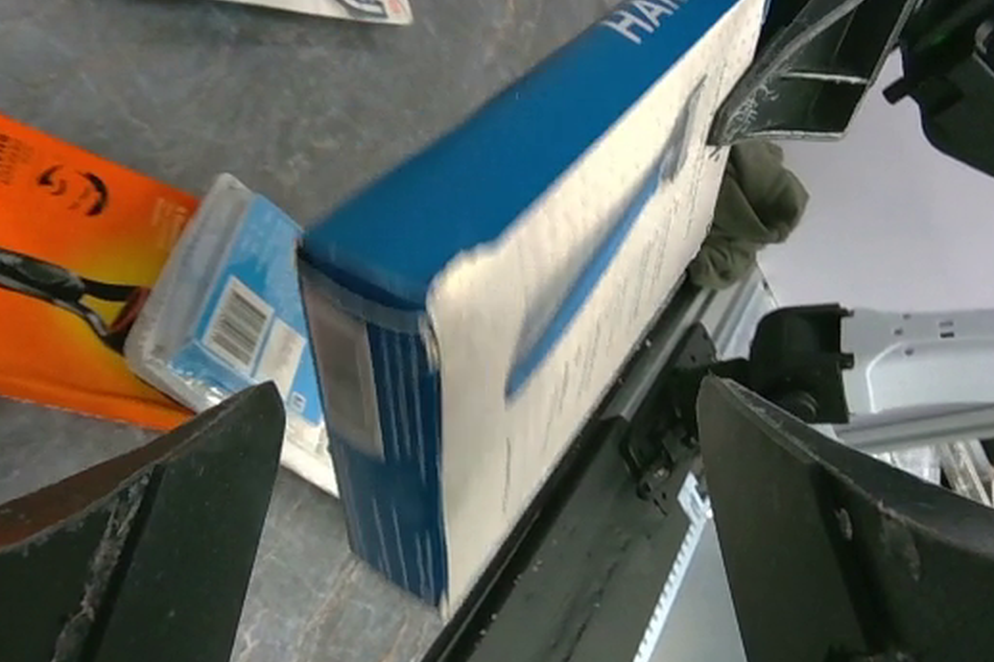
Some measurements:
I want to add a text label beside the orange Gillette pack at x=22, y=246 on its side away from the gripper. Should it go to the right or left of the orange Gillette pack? Left.
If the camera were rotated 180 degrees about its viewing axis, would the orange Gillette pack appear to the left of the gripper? No.
